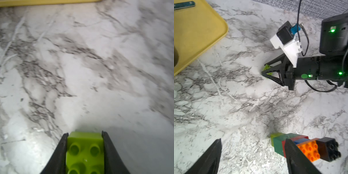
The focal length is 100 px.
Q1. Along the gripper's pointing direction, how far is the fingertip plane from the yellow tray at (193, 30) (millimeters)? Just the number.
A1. 242

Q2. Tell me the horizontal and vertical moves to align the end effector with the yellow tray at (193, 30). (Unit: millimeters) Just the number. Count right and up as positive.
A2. [-158, +101]

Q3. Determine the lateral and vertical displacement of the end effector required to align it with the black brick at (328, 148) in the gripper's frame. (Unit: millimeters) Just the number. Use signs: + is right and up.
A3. [+137, -80]

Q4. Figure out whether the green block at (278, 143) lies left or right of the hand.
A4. right

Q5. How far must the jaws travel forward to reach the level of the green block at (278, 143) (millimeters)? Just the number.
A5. 86

